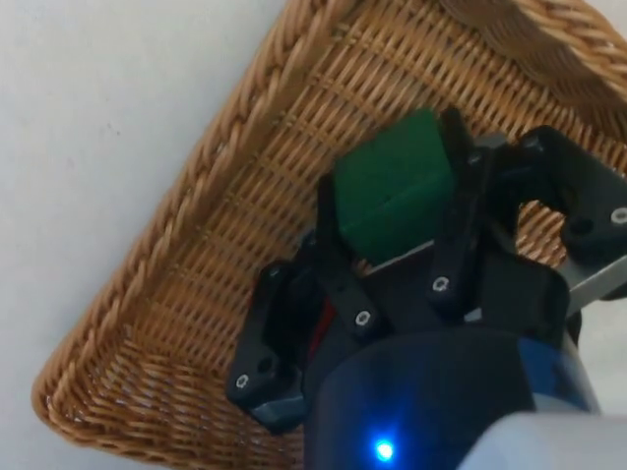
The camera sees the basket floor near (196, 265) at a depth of 31.4 cm.
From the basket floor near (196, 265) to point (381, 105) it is 12.6 cm.
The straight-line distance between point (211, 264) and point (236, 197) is 4.3 cm.
